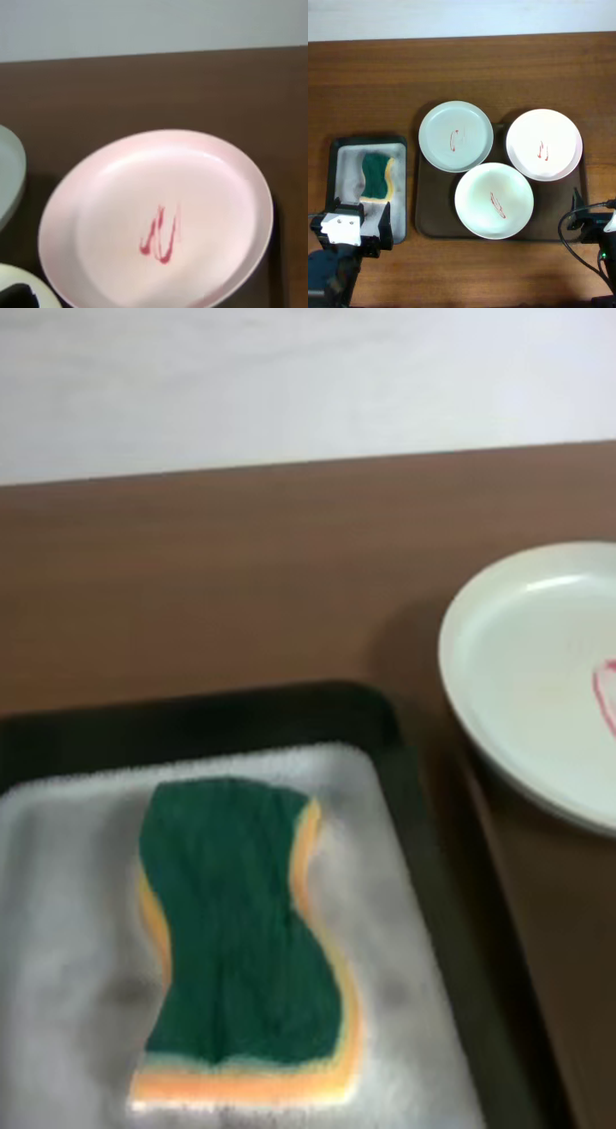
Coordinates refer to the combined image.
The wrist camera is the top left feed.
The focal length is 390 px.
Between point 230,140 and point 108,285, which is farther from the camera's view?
point 230,140

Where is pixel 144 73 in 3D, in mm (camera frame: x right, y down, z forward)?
(-11, -117, 583)

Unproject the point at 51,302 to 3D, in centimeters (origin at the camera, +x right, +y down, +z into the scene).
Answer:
(-6.9, 10.3, 28.0)

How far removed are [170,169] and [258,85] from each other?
218 millimetres

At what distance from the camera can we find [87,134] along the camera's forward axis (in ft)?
1.573

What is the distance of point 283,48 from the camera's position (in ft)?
1.921

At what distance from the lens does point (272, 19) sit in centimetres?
57.2

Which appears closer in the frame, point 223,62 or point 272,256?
point 272,256

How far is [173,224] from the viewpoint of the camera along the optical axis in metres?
0.327

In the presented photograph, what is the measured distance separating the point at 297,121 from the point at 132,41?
0.310 meters

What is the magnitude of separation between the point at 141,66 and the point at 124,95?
0.086m

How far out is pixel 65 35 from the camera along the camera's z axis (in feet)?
2.099

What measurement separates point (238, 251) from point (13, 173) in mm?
235

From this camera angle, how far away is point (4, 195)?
38.8 centimetres

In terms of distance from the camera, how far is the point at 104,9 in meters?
0.603

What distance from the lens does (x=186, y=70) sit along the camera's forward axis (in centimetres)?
57.5

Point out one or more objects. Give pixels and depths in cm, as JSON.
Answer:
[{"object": "pinkish plate", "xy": [157, 225], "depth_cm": 32.9}]

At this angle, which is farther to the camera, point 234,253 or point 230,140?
point 230,140
